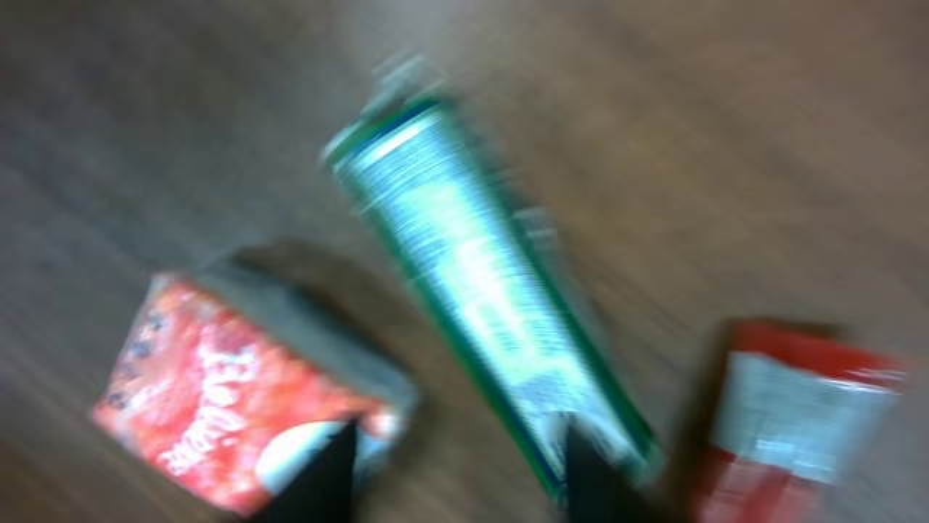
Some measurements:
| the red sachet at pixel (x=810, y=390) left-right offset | Right: 0.091 meters |
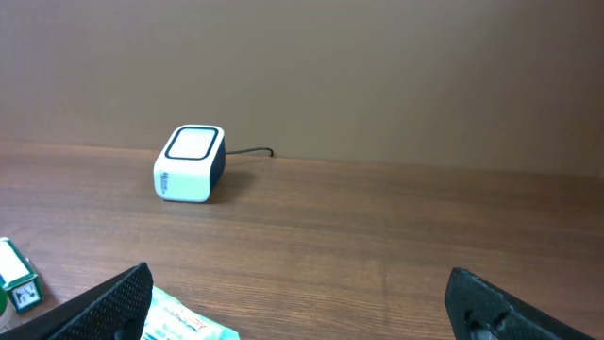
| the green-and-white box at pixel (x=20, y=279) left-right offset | Left: 0.261 meters |
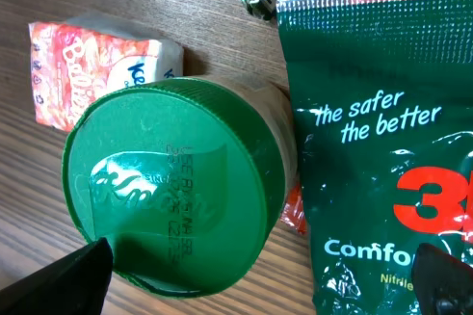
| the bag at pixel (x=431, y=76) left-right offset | Right: 0.058 meters |
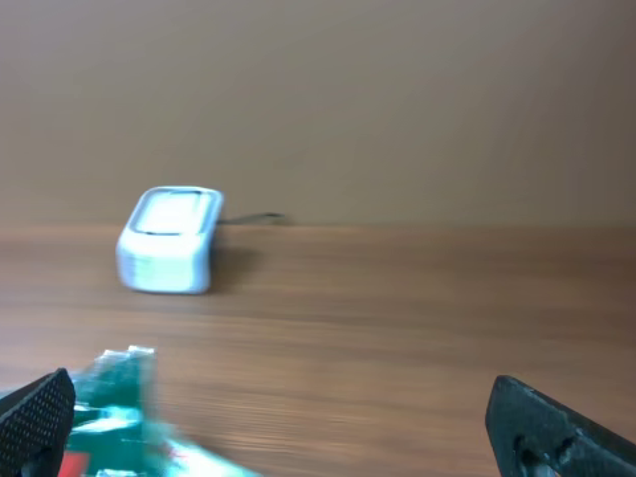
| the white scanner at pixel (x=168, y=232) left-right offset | Left: 0.131 meters |
